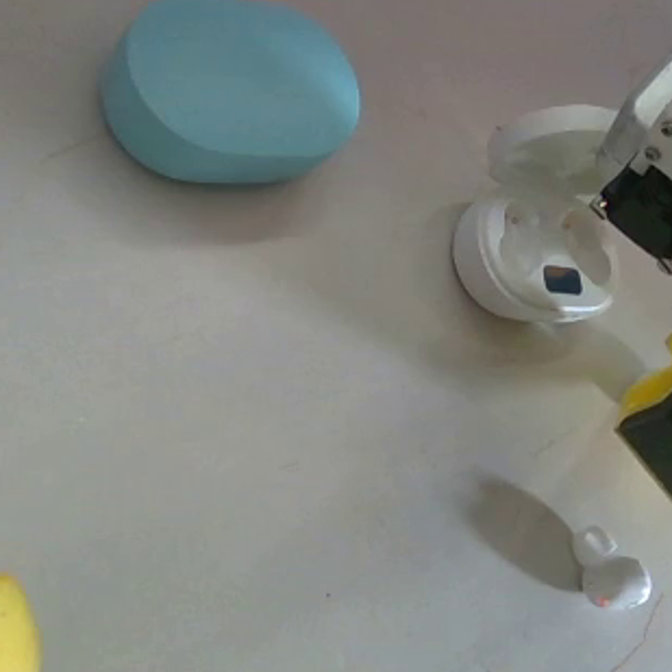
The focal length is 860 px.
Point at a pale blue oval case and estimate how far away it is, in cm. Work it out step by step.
Pixel: (222, 90)
Edge pixels: (102, 82), (359, 98)
Size in the image = √((359 − 102)² + (98 − 82)²) = 257 px
Physical size ≈ 6.0 cm
Depth = focal length × physical size / size in the image = 860 × 6.0 / 257 = 20.1 cm
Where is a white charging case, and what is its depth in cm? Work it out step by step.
Pixel: (533, 253)
Edge pixels: (533, 114), (533, 320)
Size in the image = 320 − 114 = 206 px
Physical size ≈ 5.8 cm
Depth = focal length × physical size / size in the image = 860 × 5.8 / 206 = 24.2 cm
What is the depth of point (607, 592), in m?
0.243
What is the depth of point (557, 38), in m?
0.318
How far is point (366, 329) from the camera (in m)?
0.226
